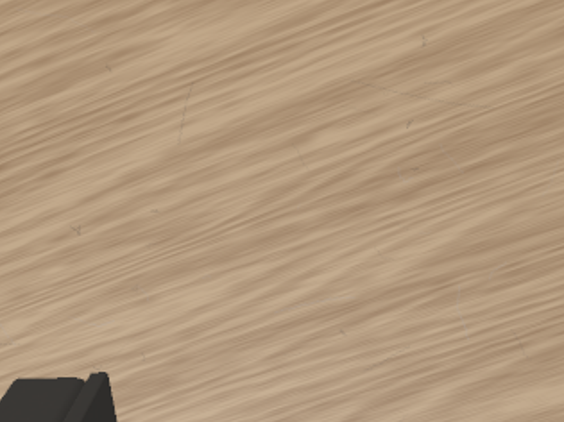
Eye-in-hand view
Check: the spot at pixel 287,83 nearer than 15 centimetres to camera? No.
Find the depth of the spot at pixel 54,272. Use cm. 41.4 centimetres.
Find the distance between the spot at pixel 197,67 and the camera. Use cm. 37.3 centimetres.
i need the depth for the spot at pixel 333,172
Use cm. 37.7 centimetres.
